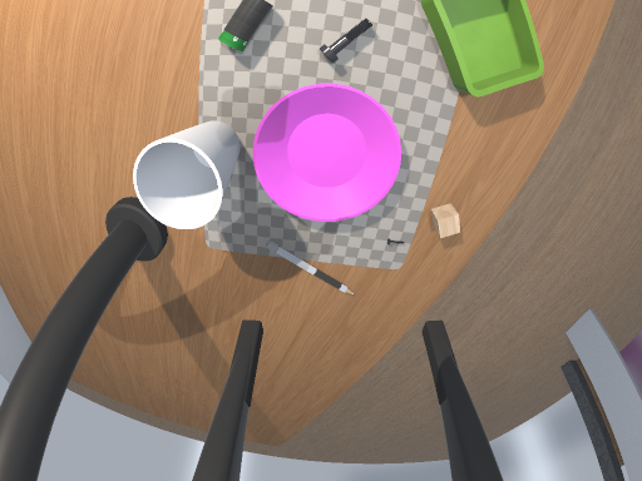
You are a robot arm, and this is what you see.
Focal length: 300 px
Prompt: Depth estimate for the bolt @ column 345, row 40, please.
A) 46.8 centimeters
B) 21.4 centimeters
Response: B) 21.4 centimeters

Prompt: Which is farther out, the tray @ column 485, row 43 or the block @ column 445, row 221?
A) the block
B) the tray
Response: A) the block

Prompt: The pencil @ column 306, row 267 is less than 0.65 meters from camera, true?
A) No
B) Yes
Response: B) Yes

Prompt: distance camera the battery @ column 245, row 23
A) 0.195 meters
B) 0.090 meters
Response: A) 0.195 meters

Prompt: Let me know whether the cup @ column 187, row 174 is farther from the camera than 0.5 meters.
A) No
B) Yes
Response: A) No

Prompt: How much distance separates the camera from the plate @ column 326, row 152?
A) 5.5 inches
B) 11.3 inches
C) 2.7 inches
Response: B) 11.3 inches

